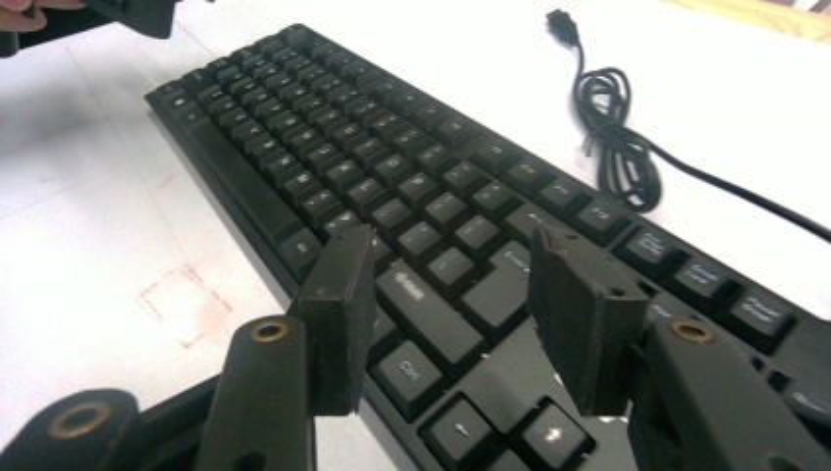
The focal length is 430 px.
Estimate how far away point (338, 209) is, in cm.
19.2
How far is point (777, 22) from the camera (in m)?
0.31
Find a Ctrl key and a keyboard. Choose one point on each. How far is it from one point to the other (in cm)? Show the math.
Ctrl key: pixel (404, 373), depth ≈ 13.9 cm
Keyboard: pixel (328, 150), depth ≈ 21.7 cm
Difference across the image ≈ 9.7 cm
Depth difference = 21.7 − 13.9 = 7.8 cm
Distance = √(difference across the image² + depth difference²) = √(9.7² + 7.8²) = 12.4 cm
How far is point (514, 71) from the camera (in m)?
0.29
